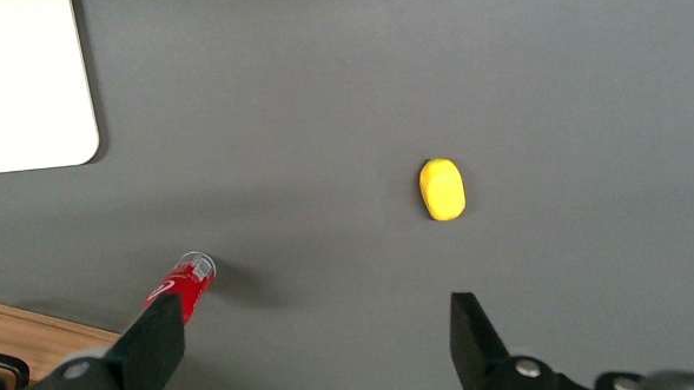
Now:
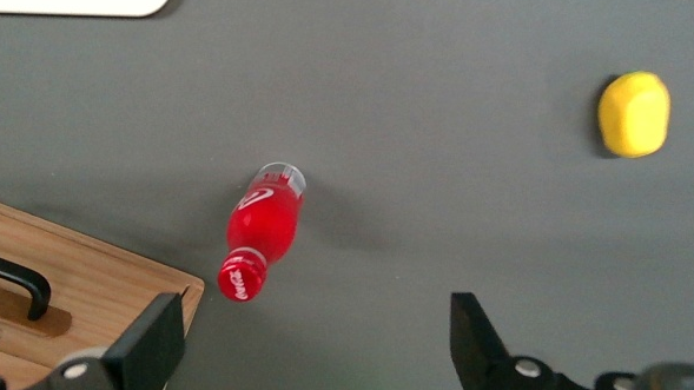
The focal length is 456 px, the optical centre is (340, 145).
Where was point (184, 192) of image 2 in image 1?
[129, 281]
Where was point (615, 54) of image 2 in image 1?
[424, 145]
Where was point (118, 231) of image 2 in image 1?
[86, 314]
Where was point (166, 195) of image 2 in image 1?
[116, 284]
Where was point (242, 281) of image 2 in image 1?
hidden
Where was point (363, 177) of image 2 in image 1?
[256, 255]
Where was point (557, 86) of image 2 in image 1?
[386, 173]
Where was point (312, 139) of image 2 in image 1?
[214, 233]
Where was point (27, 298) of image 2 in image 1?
[15, 376]
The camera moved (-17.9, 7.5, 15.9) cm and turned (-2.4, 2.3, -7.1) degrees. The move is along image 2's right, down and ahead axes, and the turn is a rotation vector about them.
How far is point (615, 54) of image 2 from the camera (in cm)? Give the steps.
In image 1: (424, 145)
Lens distortion: small
With the camera's turn undone = (424, 145) rotated by (2.4, -2.3, 7.1) degrees = (406, 135)
Parallax in x = 406 - 615 = -209 px
Pixels from centre = 406 - 340 = 66 px
Depth = (focal length * move right - pixels from centre * move ahead) / parallax = (456 * (-17.9) - 66 * 15.9) / (-209) = (-8162.4 - 1049.4) / (-209) = -9211.8 / (-209) = 44.1 cm
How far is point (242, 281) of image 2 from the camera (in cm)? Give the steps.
In image 1: hidden, so can't triangulate
Depth by eye ~ 28.4 cm
